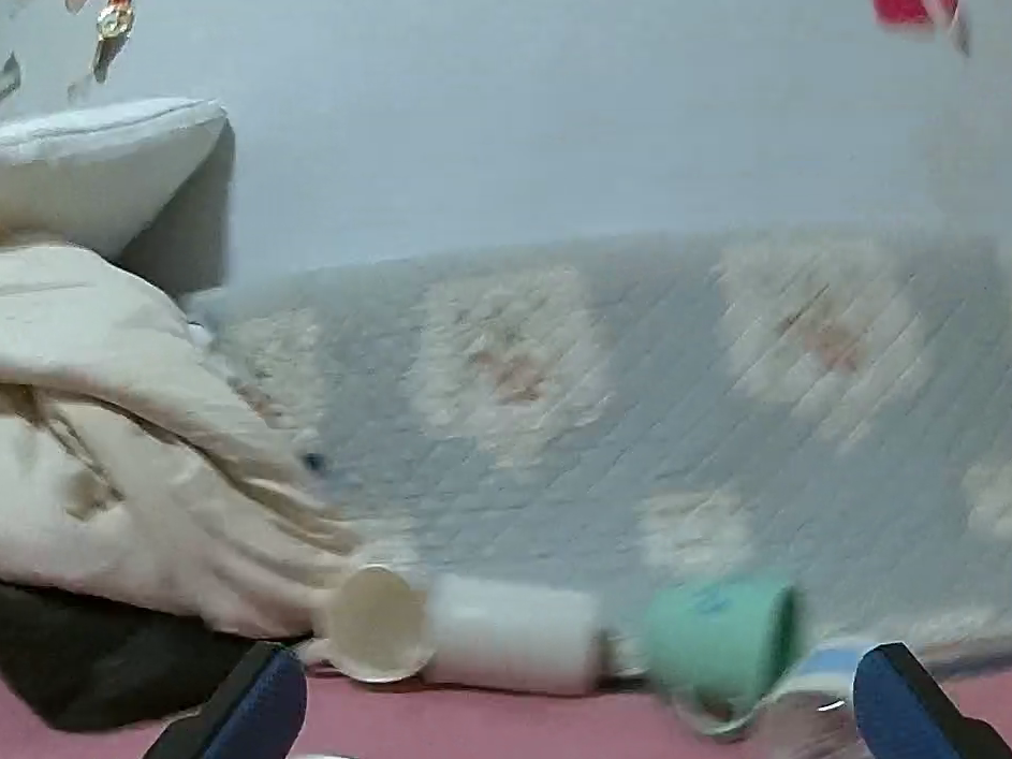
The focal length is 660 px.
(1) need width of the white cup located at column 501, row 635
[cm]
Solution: 7.2 centimeters
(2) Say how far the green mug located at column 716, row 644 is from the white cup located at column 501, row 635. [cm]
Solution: 13.8 centimeters
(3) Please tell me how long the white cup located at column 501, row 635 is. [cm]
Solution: 11.5 centimeters
